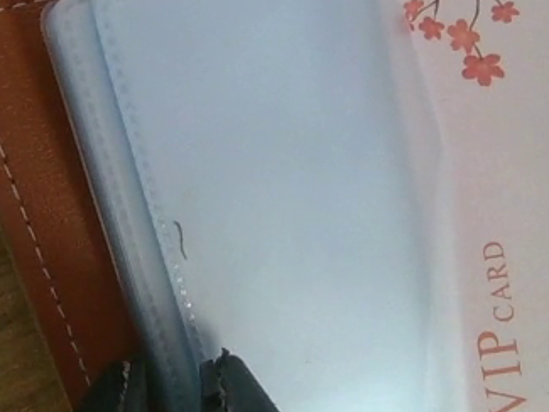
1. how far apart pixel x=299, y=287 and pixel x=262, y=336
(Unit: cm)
0.9 cm
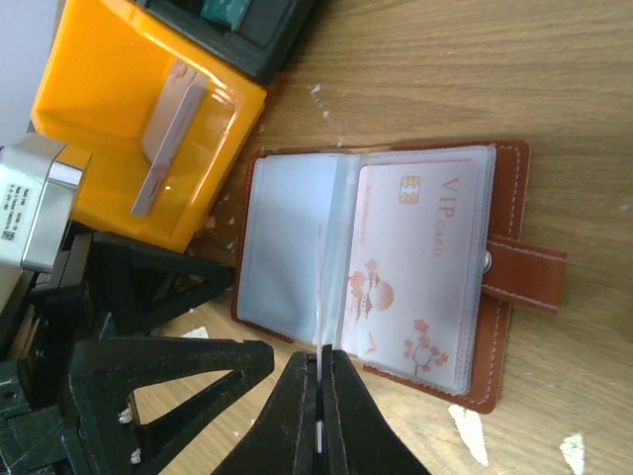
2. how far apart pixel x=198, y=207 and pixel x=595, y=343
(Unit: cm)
19.9 cm
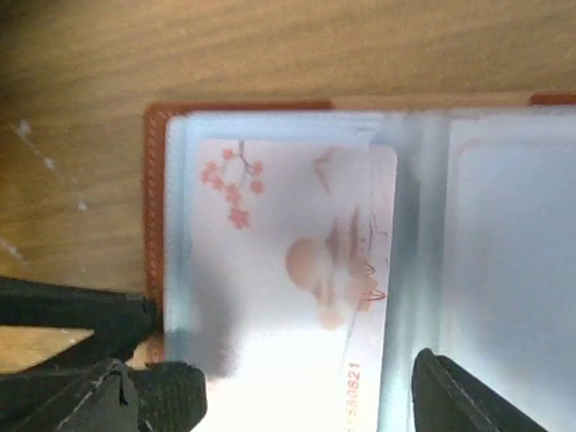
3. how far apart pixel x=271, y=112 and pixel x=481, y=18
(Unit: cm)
5.1 cm
